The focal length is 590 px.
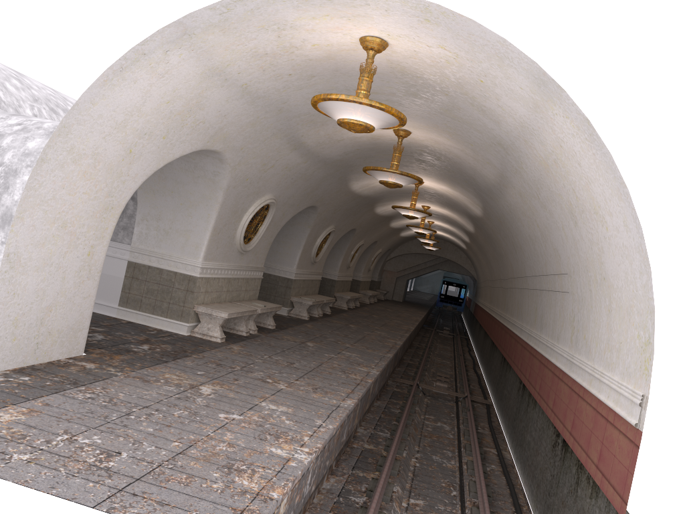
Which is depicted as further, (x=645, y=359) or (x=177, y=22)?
(x=177, y=22)

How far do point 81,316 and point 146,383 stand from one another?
119 cm

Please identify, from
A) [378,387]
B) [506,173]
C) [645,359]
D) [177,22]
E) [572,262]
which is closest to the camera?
[645,359]

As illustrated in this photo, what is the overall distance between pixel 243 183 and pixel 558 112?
583 centimetres

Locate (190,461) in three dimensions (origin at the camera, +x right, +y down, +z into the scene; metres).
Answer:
(-1.16, 1.56, 4.52)

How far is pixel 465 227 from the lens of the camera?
19894 millimetres

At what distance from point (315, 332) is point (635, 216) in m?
9.63

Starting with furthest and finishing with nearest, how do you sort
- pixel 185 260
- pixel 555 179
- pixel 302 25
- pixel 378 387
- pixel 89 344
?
pixel 378 387 → pixel 185 260 → pixel 89 344 → pixel 555 179 → pixel 302 25

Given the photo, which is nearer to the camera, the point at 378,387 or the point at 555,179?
the point at 555,179

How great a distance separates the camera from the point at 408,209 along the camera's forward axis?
14088mm

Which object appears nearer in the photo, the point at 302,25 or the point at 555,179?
the point at 302,25

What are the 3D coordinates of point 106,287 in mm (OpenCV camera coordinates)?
(-3969, 512, 9986)

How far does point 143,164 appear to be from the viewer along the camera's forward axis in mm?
6958

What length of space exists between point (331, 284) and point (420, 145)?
11601 mm

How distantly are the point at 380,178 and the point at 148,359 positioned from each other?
4.49 m

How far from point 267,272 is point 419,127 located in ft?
25.1

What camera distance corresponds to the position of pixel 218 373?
7528 millimetres

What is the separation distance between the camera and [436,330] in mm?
32354

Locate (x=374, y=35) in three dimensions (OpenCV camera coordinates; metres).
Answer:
(0.32, -2.22, 5.93)

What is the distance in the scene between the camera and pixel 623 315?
17.1 ft

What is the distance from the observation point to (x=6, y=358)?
5.77 meters

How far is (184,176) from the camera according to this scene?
30.6 ft

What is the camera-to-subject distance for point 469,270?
33.0 meters
